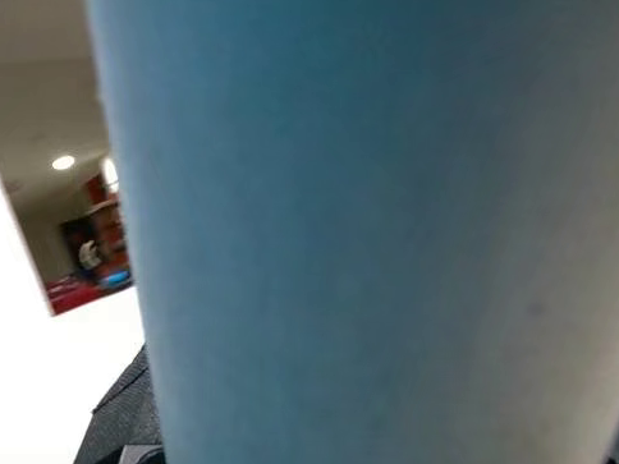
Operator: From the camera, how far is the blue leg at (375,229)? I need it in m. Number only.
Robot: 0.045
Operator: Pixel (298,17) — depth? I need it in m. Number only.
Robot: 0.039
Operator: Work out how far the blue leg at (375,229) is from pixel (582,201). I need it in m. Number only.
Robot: 0.017
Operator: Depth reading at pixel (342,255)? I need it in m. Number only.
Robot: 0.046
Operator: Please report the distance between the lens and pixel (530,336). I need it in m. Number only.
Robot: 0.049
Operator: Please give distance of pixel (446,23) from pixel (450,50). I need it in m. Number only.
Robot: 0.002
